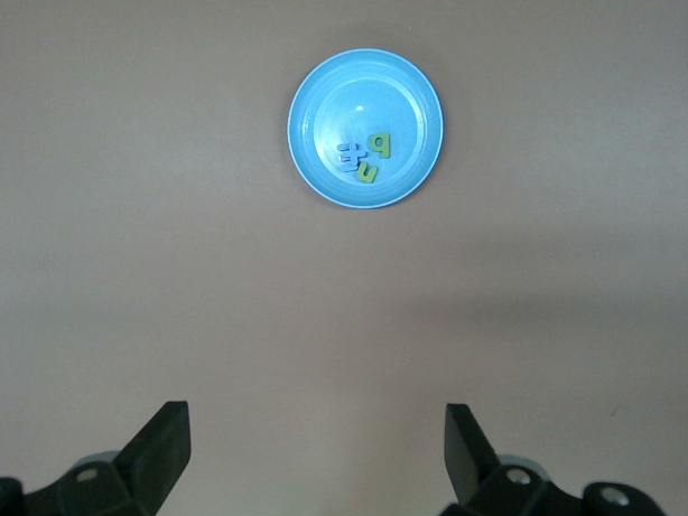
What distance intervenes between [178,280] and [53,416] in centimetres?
31.3

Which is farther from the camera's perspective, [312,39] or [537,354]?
[537,354]

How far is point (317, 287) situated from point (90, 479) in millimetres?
515

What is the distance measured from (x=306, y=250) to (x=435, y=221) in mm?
182

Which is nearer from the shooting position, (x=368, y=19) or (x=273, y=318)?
(x=368, y=19)

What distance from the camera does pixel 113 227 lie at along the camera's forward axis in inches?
24.54

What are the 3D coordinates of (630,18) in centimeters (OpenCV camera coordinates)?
(35.5, -29.8, 53.9)

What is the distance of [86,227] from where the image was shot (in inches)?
24.64

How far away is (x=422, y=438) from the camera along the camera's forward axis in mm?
640

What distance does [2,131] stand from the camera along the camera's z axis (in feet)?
2.009

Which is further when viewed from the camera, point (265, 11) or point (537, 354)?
point (537, 354)

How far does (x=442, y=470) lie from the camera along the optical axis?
2.118 feet

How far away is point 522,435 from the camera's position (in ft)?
2.063

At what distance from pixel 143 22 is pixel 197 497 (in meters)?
0.704

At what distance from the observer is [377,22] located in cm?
56.0

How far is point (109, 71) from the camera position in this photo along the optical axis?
59.1 cm

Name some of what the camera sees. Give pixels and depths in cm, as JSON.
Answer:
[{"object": "others", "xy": [363, 159], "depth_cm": 58.0}]

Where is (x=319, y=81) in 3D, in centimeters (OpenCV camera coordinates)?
(-3.1, -22.8, 56.1)
